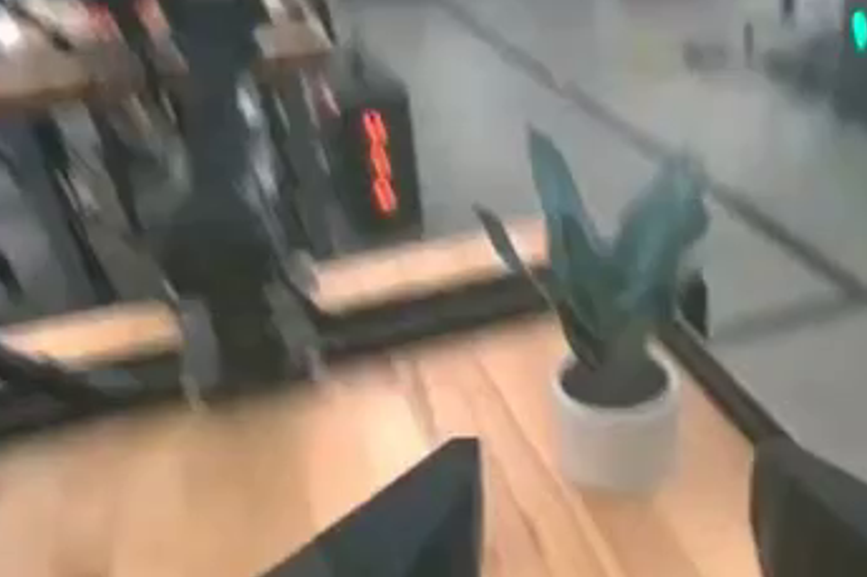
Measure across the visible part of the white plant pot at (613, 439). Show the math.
Actual span ≈ 8.7 cm
Edge pixels: (555, 423), (676, 423)
Apparent span = 676 - 555 = 121 px
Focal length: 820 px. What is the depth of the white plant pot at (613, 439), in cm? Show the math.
Distance = focal length × actual span / apparent span = 820 × 8.7 / 121 = 59.0 cm
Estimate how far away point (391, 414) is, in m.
0.707
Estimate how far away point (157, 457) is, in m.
0.673
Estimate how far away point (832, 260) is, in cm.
270.9
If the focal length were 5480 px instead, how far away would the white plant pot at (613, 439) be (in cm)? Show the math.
Distance = focal length × actual span / apparent span = 5480 × 8.7 / 121 = 394.0 cm
